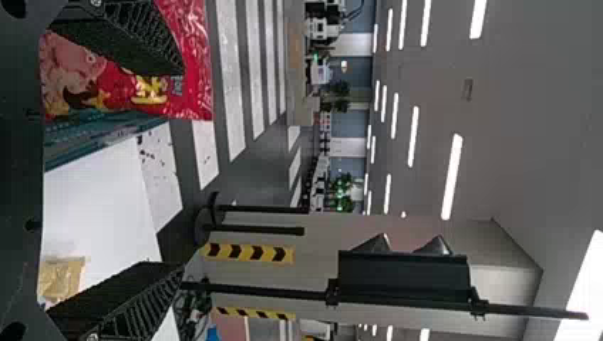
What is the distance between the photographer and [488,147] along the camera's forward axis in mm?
3182

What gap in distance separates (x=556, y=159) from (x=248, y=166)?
3.065 meters

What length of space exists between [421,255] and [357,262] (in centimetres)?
35.8

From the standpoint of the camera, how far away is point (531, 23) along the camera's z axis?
8.346 feet

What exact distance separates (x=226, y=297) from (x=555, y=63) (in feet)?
10.578

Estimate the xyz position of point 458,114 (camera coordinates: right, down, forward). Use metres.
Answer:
(2.046, -0.715, 4.004)

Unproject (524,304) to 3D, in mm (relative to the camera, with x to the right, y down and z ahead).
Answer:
(1737, 1063, 2387)

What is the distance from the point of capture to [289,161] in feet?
23.305

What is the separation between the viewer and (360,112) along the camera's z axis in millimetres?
14630

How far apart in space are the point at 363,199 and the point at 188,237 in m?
11.393

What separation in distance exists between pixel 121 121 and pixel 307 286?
248.6 cm

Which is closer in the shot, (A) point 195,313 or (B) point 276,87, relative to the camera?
(A) point 195,313

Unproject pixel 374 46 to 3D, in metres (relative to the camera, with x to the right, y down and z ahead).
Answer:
(3.203, -5.407, 13.490)

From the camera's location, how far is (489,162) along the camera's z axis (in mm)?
3147

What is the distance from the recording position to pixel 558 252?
7.008 feet

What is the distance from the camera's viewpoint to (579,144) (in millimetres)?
1991

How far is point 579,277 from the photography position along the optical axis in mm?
1927

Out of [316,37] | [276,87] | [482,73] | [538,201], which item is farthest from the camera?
[316,37]

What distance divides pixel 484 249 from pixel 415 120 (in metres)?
4.012

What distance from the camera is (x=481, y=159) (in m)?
3.336

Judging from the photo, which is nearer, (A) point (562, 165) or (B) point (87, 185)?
(B) point (87, 185)

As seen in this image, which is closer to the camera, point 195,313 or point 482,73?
point 195,313

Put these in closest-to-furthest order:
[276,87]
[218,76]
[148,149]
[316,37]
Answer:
[148,149]
[218,76]
[276,87]
[316,37]
